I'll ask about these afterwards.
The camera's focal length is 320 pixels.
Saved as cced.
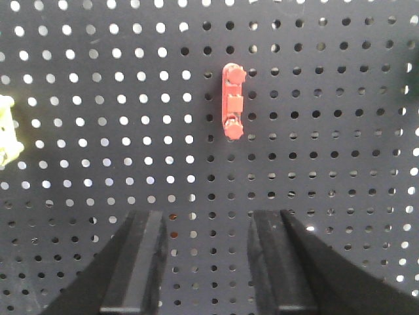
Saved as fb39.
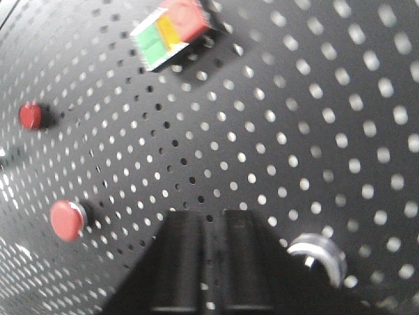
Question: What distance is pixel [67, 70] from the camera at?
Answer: 312 mm

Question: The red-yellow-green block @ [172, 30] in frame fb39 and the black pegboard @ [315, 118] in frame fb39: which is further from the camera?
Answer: the red-yellow-green block

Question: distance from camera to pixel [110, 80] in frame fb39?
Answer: 283 mm

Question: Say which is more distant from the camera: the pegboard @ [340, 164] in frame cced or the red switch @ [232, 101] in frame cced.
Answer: the pegboard

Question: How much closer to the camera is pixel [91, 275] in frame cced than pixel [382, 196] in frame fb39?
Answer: 103 mm

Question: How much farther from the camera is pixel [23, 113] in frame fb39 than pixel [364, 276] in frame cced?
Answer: 265 mm

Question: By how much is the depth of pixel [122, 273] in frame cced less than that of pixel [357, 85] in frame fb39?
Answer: 99 mm

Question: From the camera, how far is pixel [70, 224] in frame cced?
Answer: 272 mm

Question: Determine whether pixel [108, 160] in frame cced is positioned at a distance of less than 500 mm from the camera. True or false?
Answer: true

